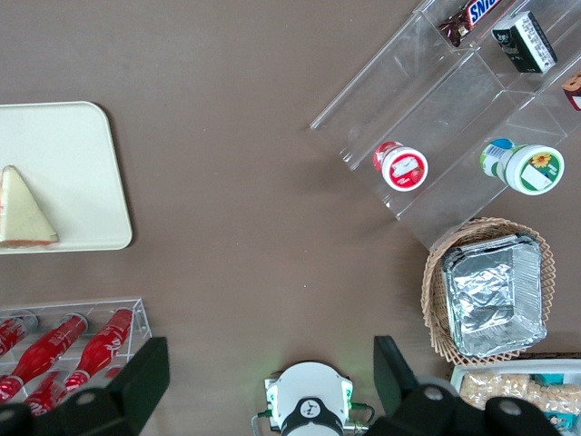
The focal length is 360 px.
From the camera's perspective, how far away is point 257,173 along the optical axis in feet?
2.012

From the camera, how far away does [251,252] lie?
0.662m

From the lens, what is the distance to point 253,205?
2.075 feet

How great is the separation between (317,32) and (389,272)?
432 millimetres

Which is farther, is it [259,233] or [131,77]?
[259,233]

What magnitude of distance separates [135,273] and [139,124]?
10.93 inches

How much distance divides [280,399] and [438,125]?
60.6cm

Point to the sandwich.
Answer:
(26, 213)

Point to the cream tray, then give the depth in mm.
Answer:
(72, 154), 600 mm

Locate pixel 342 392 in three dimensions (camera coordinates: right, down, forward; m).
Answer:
(0.096, 0.365, 0.743)

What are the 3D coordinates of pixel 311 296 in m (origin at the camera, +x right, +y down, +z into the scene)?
(0.030, 0.157, 0.696)

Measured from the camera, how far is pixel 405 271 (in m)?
0.680

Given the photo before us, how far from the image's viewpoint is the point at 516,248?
581 mm

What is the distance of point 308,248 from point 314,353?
240 mm

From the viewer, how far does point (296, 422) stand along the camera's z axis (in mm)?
690

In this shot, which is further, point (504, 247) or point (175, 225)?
point (175, 225)

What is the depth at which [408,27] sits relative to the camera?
0.537 m

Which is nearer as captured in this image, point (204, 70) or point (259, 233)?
point (204, 70)

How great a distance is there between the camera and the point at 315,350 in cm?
73.9
